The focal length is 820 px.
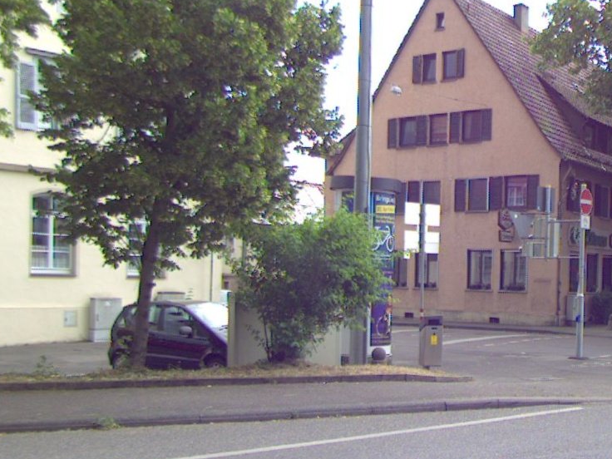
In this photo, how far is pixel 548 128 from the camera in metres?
32.7

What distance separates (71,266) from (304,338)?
39.1 feet

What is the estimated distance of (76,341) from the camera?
23.0 m

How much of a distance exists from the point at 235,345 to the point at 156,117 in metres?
3.96

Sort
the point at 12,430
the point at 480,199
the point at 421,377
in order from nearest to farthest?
the point at 12,430 → the point at 421,377 → the point at 480,199

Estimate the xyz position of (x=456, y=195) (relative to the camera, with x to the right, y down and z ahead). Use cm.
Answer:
(640, -141, 3453)

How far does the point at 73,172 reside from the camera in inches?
484

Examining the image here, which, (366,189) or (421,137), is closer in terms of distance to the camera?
(366,189)

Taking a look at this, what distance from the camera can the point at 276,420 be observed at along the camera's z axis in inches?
350

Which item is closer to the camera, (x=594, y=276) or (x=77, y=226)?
(x=77, y=226)

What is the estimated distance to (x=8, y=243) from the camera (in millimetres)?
23494

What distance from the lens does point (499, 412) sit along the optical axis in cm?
942

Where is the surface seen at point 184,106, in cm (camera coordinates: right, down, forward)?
(-163, -165, 1225)

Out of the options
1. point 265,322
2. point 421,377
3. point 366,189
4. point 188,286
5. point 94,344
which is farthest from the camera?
point 188,286

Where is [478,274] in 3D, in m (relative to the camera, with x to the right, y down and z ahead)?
(7.27, 1.79, 33.93)

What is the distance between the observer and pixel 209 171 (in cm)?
1041

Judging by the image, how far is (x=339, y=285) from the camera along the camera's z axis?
13.0 metres

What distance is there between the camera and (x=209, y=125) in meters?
10.5

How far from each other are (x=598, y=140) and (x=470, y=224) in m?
7.90

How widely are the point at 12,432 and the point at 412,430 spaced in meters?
3.80

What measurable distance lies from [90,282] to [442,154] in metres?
16.6

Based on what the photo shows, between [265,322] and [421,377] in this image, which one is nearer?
[421,377]

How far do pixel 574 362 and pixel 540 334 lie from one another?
8.55 meters
